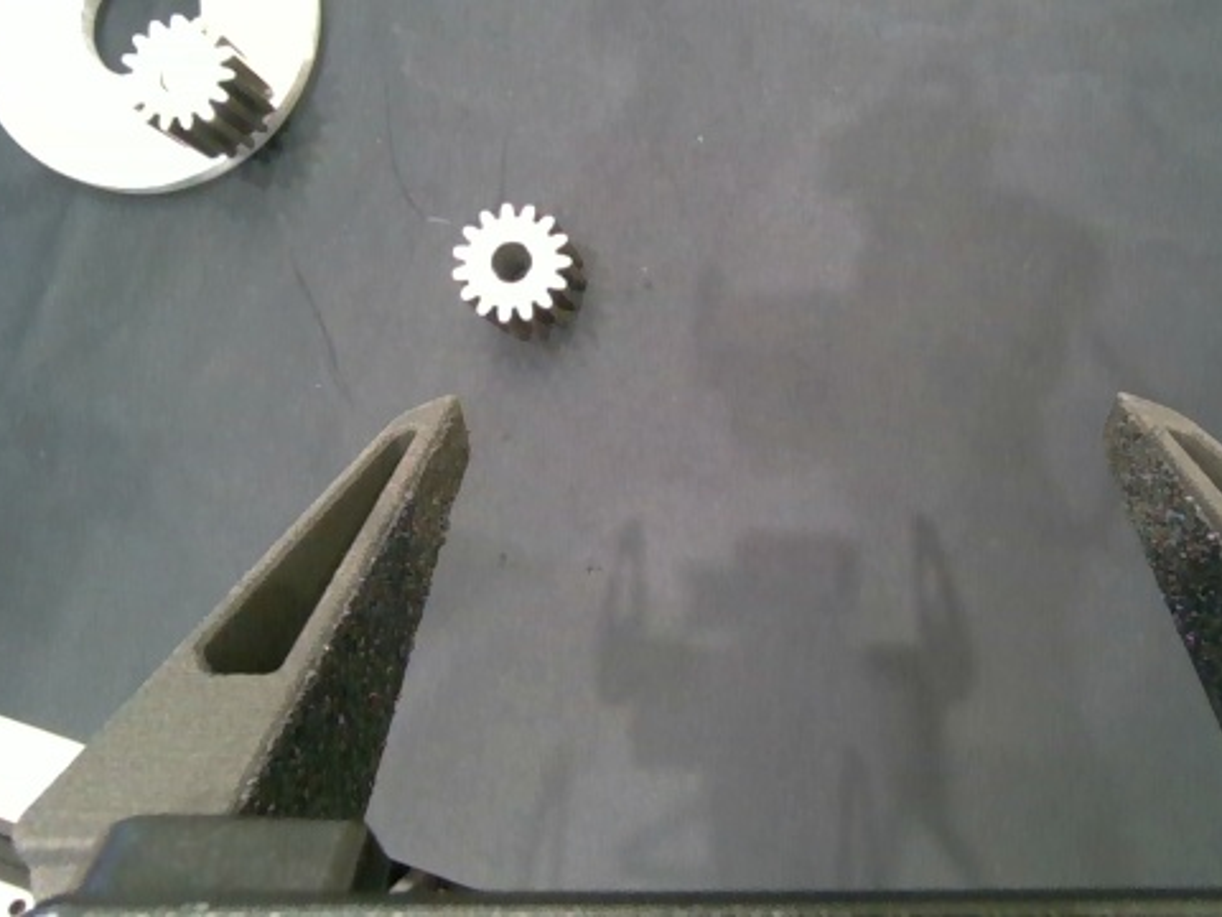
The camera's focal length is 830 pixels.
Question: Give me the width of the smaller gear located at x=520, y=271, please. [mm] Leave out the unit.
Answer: 43

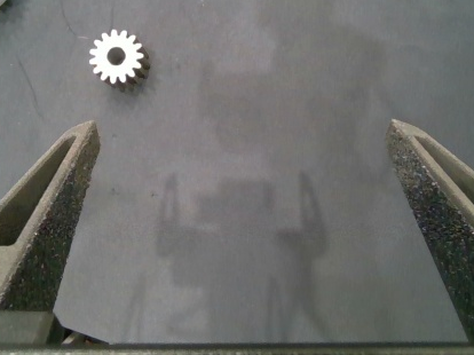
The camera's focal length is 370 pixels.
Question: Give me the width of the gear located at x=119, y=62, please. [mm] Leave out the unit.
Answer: 41

